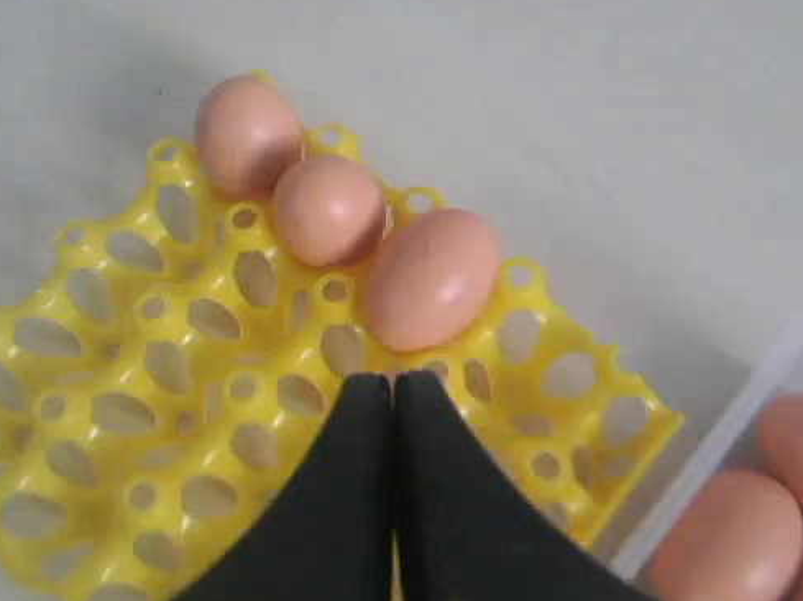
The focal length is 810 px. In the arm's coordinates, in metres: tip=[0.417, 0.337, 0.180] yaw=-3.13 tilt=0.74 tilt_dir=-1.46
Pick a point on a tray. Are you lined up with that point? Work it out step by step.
Tray: pixel (105, 404)
Where the gripper would land if it went straight down: (415, 494)
Offset right in the image ≈ -0.116 m
Offset up in the image ≈ 0.029 m
Image right, in the arm's axes = (cos(yaw), sin(yaw)) = (cos(-3.13), sin(-3.13)) = (-1.000, -0.012)
Image up, in the arm's axes = (-sin(yaw), cos(yaw)) = (0.012, -1.000)
Move = offset right × image right + offset up × image up = -0.116 × (-1.000, -0.012) + 0.029 × (0.012, -1.000) = (0.116, -0.028) m
New position = tip + move = (0.417, 0.337) + (0.116, -0.028) = (0.533, 0.309) m
Length of the move = √(0.116² + (-0.028)²) = 0.119 m
Lined up (within 0.02 m)? 0.119 ≥ 0.02, so no
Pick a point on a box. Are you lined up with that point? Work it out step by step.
Box: pixel (729, 424)
Where the gripper would land if it went straight down: (415, 494)
Offset right in the image ≈ 0.109 m
Offset up in the image ≈ 0.024 m
Image right, in the arm's axes = (cos(yaw), sin(yaw)) = (cos(-3.13), sin(-3.13)) = (-1.000, -0.012)
Image up, in the arm's axes = (-sin(yaw), cos(yaw)) = (0.012, -1.000)
Move = offset right × image right + offset up × image up = 0.109 × (-1.000, -0.012) + 0.024 × (0.012, -1.000) = (-0.109, -0.025) m
New position = tip + move = (0.417, 0.337) + (-0.109, -0.025) = (0.308, 0.312) m
Length of the move = √((-0.109)² + (-0.025)²) = 0.112 m
Lined up (within 0.02 m)? 0.112 ≥ 0.02, so no
